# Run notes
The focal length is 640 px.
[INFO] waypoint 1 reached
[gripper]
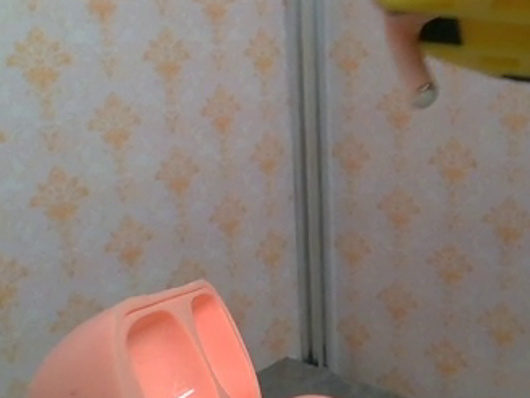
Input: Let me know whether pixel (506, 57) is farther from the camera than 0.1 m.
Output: yes
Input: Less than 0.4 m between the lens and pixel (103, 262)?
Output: no
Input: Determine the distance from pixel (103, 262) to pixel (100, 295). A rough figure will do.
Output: 0.03 m
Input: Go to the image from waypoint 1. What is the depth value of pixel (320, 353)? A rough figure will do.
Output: 0.89 m
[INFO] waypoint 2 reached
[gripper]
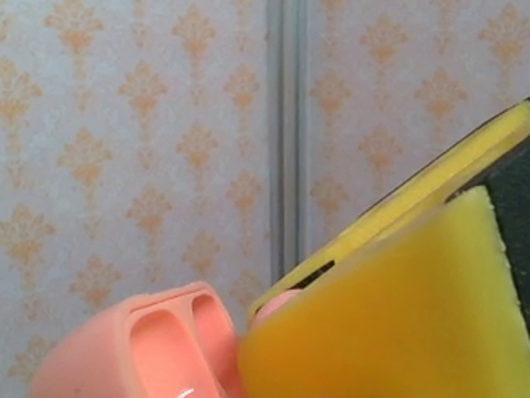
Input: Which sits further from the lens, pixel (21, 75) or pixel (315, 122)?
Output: pixel (315, 122)
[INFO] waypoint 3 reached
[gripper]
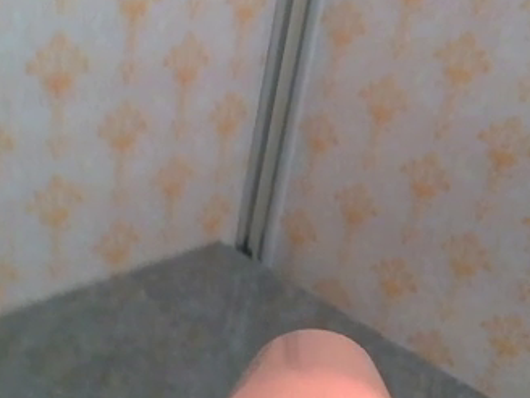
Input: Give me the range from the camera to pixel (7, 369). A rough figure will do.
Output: 0.52 m
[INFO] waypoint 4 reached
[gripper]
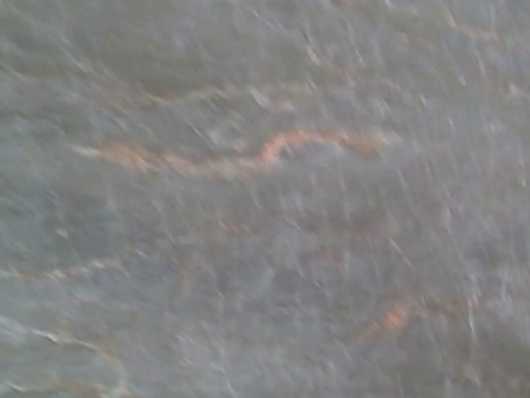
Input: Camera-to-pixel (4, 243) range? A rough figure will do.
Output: 0.25 m
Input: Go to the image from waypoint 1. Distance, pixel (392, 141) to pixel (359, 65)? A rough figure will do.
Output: 0.10 m
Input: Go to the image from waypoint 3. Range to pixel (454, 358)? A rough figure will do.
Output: 0.68 m
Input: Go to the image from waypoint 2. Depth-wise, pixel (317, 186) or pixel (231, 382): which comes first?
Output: pixel (231, 382)
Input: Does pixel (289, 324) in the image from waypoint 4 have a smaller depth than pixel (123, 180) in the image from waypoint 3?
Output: yes
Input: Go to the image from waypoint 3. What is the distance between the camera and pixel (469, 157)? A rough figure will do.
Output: 0.63 m
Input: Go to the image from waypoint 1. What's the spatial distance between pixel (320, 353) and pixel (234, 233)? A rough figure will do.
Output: 0.23 m
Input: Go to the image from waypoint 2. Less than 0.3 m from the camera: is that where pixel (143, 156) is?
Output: no
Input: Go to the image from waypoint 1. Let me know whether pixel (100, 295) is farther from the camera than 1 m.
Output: no
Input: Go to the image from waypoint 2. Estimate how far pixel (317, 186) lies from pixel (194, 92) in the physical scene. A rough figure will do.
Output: 0.20 m
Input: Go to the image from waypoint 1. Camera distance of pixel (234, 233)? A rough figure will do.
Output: 0.79 m
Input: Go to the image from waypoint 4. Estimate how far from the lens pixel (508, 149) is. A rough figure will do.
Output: 0.43 m
